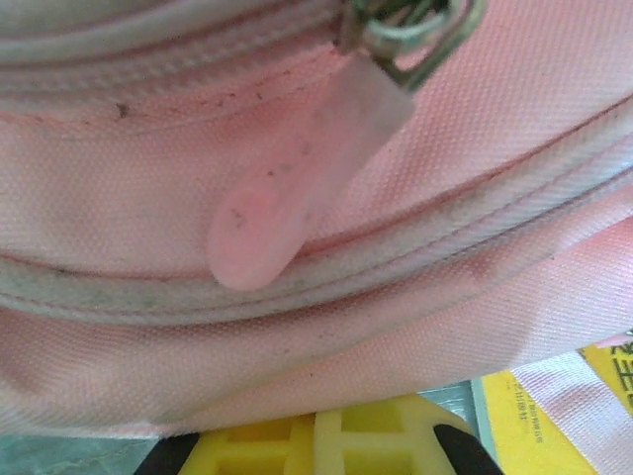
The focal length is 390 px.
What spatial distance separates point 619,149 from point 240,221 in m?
0.059

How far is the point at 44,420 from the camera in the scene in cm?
6.2

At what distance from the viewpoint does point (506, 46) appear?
5.7 centimetres

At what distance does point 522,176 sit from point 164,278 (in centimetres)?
5.8

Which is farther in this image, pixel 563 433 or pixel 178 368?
pixel 563 433

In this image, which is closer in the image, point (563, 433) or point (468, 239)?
point (468, 239)

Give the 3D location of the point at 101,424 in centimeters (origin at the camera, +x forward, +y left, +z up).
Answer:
(6.3, 3.4, -3.0)

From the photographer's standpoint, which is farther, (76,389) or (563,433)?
(563,433)

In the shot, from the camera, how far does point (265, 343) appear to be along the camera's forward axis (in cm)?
6.3

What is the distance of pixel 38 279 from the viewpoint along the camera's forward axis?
59mm

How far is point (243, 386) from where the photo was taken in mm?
64

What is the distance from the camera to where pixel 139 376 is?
0.200ft

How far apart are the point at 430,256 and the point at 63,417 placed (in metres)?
0.064

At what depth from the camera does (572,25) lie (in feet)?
0.187

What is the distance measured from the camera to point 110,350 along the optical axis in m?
0.061

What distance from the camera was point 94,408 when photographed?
62 millimetres

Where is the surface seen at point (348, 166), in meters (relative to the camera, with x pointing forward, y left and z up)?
(0.058, -0.006, 0.011)

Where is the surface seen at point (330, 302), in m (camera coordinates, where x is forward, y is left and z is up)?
(0.064, -0.003, -0.011)

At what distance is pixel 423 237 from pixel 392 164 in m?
0.012
